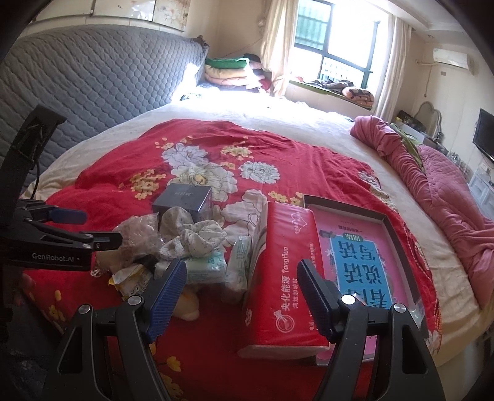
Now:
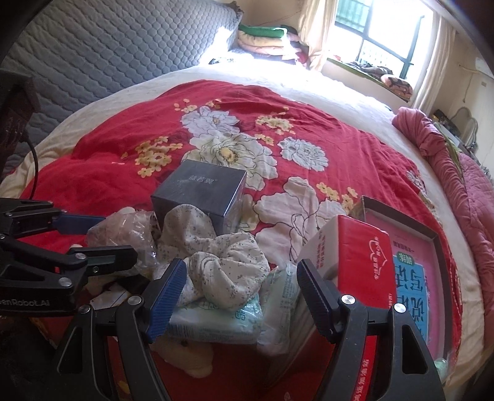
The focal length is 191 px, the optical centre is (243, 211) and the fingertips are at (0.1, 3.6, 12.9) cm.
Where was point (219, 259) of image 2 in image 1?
[197, 233]
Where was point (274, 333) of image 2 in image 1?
[236, 276]
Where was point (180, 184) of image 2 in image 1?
[168, 197]
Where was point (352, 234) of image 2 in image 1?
[278, 210]
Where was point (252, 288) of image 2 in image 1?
[216, 242]
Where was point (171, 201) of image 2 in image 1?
[165, 206]
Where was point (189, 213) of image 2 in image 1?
[177, 211]
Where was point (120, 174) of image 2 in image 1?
[121, 198]
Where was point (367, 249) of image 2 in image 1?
[290, 218]
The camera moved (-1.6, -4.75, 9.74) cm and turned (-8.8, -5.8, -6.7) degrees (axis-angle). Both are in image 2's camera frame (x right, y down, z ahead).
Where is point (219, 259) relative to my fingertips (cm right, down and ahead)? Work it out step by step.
Same point in image 1: (197, 233)
Lens distortion: small
With the camera's turn undone = (197, 233) rotated by (8.8, 5.8, 6.7) degrees = (217, 199)
Disparity in y = 199 − 259 = -60 px
Pixels from centre = 199 − 211 = -12 px
Depth = (focal length × move down − pixels from centre × move ahead) ÷ disparity = (191 × (-4.75) − (-12) × 9.74) ÷ (-60) = (-907.25 − (-116.88)) ÷ (-60) = -790.37 ÷ (-60) = 13.2 cm
Right of the camera = (x − centre x) × depth ÷ focal length = (219 − 243) × 13.2 ÷ 191 = -1.7 cm
Down from the camera = (y − centre y) × depth ÷ focal length = (259 − 211) × 13.2 ÷ 191 = 3.3 cm
From the fingertips = (right, down, depth) − fingertips = (-1.7, 3.3, 13.2) − (0.1, 3.6, 12.9) = (-1.8, -0.3, 0.3) cm
Between the fingers? yes
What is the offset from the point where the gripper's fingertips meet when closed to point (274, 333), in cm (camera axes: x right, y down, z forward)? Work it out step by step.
Same point in image 1: (236, 276)
Lens distortion: too large to triangulate
Estimated depth ≈ 11.4 cm
Right of the camera ≈ 2.2 cm
Down from the camera ≈ 8.7 cm
From the fingertips = (right, down, depth) − fingertips = (2.2, 8.7, 11.4) − (0.1, 3.6, 12.9) = (2.1, 5.1, -1.5) cm
Between the fingers? no
